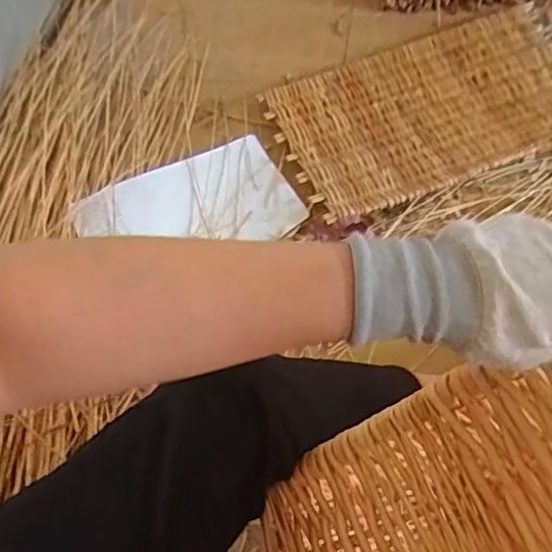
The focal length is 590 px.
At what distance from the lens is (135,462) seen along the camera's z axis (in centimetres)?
41.9

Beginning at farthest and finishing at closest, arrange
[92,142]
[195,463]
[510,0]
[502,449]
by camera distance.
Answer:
[510,0] → [92,142] → [195,463] → [502,449]

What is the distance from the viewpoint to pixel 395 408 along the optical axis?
1.399 ft

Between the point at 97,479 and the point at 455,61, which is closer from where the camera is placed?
the point at 97,479

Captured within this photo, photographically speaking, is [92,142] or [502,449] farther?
[92,142]

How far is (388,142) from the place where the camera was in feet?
3.317

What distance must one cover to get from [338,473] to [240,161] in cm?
66.1

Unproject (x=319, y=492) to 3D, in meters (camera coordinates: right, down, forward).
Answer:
(0.036, 0.175, 0.472)

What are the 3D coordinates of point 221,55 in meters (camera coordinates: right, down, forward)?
(-0.106, -0.434, 1.199)

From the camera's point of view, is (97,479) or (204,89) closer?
(97,479)

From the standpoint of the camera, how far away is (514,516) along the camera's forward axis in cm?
36.1

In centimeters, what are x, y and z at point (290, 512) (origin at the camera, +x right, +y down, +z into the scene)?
(1.2, 19.9, 49.2)

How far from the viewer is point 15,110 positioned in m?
1.071

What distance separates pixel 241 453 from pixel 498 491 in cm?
17.7

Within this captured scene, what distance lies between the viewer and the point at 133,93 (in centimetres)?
109.1

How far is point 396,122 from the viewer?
1.030 m

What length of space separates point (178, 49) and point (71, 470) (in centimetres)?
90.3

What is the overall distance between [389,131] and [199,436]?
0.753 m

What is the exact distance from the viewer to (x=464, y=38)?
3.579 feet

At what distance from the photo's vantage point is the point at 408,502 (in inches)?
16.38

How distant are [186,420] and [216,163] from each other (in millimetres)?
676

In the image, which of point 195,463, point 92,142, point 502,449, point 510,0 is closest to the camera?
point 502,449

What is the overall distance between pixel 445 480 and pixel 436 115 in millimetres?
771
